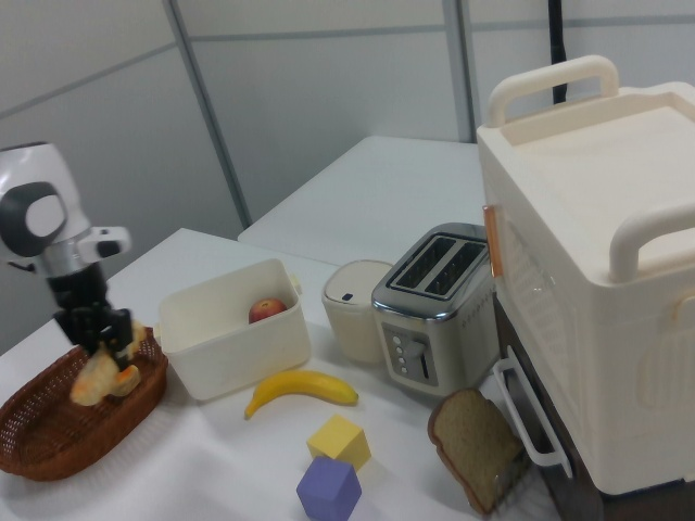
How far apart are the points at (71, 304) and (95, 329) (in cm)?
5.5
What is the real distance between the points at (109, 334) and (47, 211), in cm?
22.7
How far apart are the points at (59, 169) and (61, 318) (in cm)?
24.5
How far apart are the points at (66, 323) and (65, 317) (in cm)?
1.0
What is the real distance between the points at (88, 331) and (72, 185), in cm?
22.7
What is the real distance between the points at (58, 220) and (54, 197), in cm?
3.1
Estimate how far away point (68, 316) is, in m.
1.003
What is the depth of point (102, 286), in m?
0.959
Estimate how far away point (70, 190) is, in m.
0.901
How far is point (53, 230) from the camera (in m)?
0.844
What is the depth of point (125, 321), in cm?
96.1
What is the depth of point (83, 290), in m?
0.934
